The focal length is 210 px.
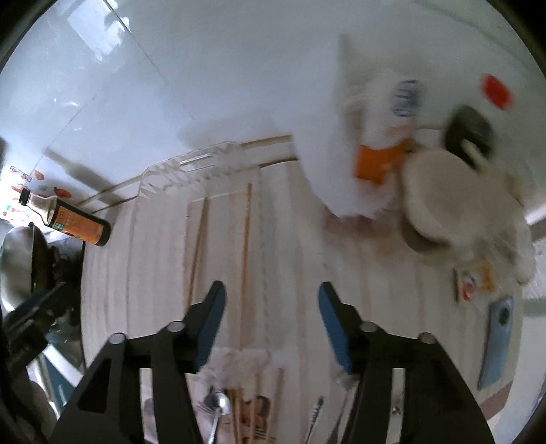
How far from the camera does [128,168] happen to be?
0.283 m

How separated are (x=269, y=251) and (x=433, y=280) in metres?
0.241

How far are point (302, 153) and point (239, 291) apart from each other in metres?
0.193

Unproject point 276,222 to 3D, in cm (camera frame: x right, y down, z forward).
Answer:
(0.6, -1.6, 29.7)

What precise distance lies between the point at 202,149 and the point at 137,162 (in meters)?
0.117

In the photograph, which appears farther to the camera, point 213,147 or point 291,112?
point 213,147

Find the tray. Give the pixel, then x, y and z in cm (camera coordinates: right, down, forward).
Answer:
(147, 184), at (-22.7, -8.8, 32.8)

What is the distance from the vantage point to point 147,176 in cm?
31.2

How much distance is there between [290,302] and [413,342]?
20.9 centimetres

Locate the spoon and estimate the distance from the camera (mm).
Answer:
[220, 403], 234 mm

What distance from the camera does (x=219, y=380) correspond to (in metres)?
0.247

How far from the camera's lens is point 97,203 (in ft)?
1.186

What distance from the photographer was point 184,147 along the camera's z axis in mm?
264

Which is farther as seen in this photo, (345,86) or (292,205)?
(292,205)

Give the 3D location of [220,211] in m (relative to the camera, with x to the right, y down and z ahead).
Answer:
(-0.080, -0.035, 0.320)

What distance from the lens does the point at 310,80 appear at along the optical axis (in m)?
0.163

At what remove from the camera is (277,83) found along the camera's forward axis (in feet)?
0.586

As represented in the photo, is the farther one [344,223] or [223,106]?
[344,223]

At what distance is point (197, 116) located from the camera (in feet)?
0.698
